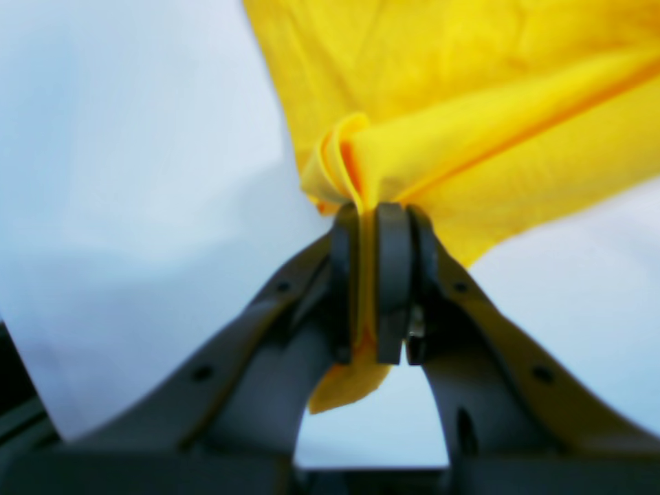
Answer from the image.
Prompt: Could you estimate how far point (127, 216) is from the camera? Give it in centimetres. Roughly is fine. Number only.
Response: 25

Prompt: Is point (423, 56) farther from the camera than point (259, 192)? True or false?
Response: false

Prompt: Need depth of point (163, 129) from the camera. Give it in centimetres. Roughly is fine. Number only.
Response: 22

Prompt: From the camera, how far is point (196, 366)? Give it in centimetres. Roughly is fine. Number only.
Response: 7

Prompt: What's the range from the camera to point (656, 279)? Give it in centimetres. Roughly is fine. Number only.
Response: 13

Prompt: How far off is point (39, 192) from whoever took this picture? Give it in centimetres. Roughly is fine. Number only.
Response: 28

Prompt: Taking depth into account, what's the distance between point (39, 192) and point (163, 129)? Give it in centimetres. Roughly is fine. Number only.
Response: 13

